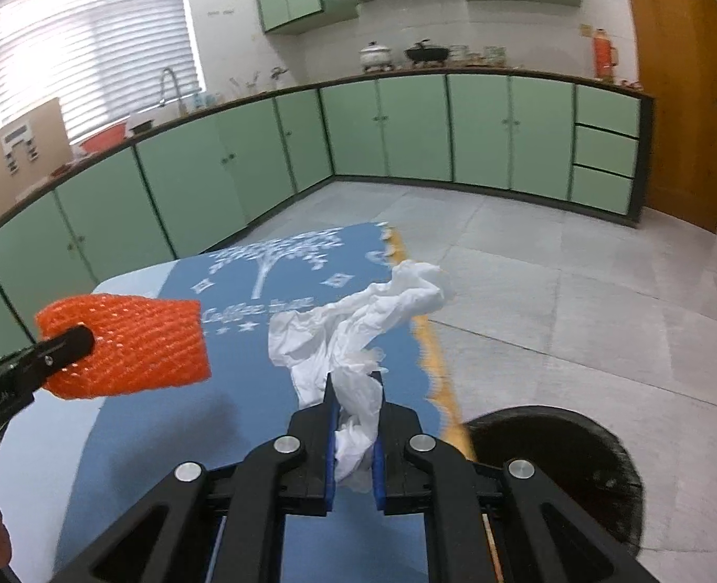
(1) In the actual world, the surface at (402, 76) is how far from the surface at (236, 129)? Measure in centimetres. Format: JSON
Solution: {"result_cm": 103.5}
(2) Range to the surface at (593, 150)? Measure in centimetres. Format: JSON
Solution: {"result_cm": 126.8}
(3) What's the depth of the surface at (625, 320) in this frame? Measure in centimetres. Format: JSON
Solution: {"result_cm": 86.2}
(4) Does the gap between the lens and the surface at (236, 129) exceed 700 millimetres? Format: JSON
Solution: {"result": true}
